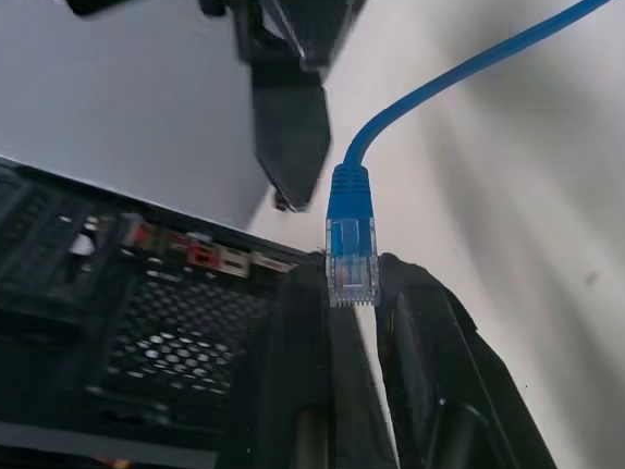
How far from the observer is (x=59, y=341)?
0.684ft

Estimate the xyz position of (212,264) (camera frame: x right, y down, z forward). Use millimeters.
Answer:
(-71, 22, 306)

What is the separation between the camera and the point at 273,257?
0.345 meters

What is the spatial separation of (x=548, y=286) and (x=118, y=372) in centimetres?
19.9

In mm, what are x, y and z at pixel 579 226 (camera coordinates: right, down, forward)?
(107, -3, 169)

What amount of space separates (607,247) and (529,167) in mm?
60

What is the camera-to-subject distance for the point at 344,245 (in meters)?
0.091

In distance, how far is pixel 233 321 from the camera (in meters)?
0.268

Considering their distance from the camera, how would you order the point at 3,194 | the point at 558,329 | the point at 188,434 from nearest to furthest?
the point at 558,329 → the point at 188,434 → the point at 3,194

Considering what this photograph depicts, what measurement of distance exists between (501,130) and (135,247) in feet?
0.779

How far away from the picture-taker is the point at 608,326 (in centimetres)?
14.8

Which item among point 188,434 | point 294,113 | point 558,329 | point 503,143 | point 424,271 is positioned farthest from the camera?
point 503,143

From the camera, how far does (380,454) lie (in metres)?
0.231

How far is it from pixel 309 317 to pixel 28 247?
24.1cm

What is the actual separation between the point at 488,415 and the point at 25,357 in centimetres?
20.9

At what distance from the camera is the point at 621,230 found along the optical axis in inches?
6.02

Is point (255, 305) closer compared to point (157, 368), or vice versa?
point (157, 368)

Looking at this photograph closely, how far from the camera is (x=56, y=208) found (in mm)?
285

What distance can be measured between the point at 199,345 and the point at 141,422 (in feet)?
0.185

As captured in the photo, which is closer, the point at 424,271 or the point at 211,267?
the point at 424,271

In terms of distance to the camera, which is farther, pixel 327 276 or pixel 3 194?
pixel 3 194

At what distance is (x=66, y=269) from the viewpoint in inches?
9.74

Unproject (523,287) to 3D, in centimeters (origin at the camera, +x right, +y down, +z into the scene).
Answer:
(9.2, 2.3, 18.6)
